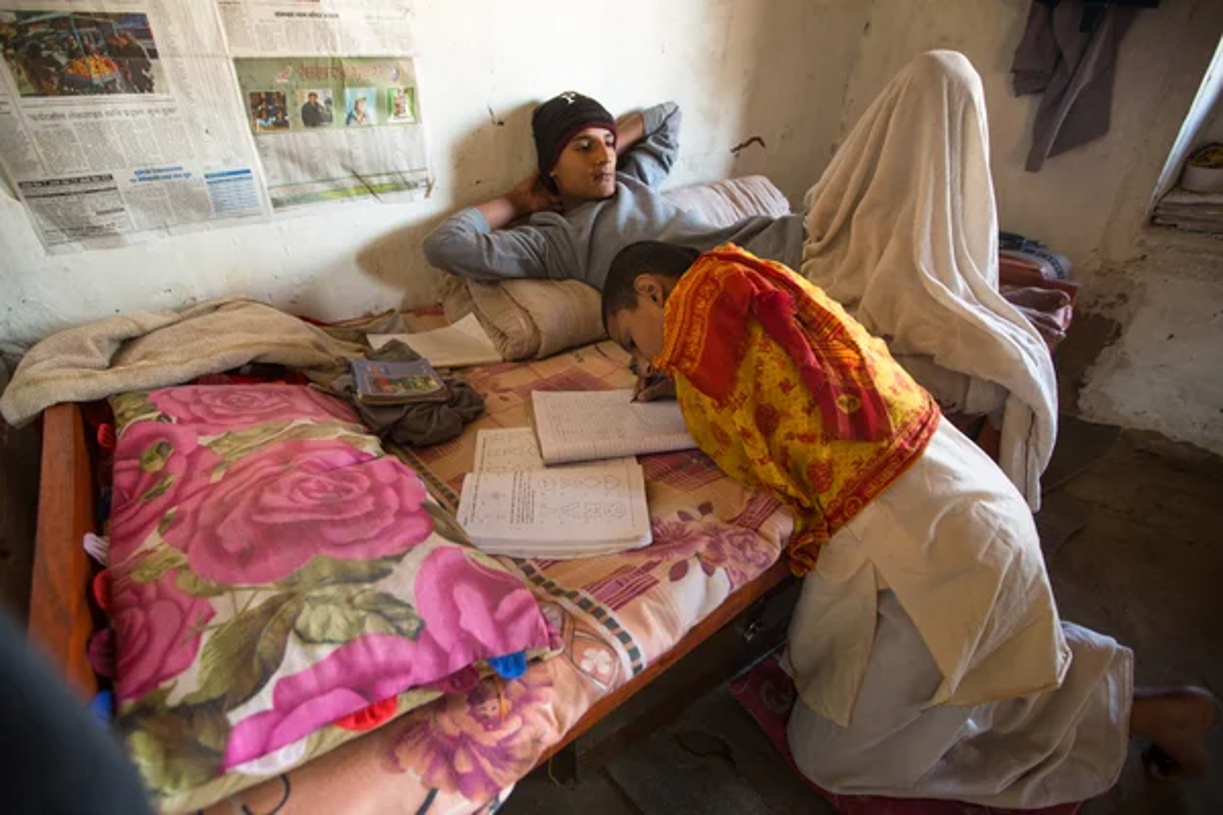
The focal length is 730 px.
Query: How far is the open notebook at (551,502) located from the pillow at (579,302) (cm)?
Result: around 59.1 centimetres
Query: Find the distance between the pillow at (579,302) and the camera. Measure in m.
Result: around 1.512 metres
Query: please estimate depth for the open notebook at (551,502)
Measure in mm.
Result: around 1039 millimetres
